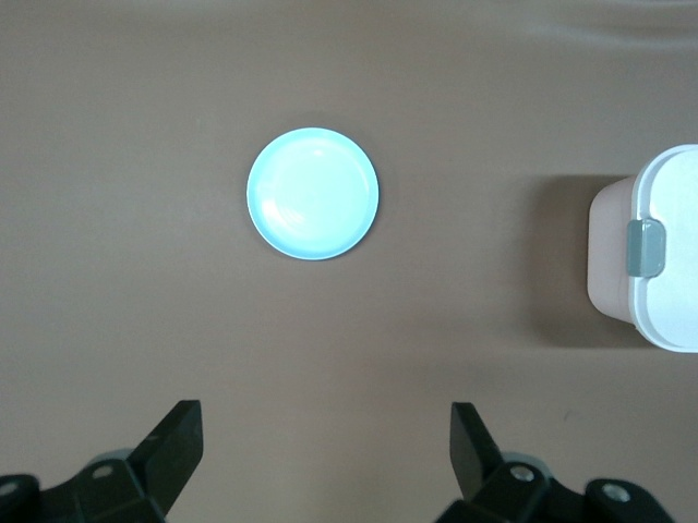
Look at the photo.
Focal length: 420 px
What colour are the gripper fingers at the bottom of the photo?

The gripper fingers are black.

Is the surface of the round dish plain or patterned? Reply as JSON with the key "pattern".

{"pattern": "plain"}

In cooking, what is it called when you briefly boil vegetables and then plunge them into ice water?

Blanching

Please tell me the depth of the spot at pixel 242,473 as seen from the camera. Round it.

62 cm

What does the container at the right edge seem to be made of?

It seems to be made of plastic.

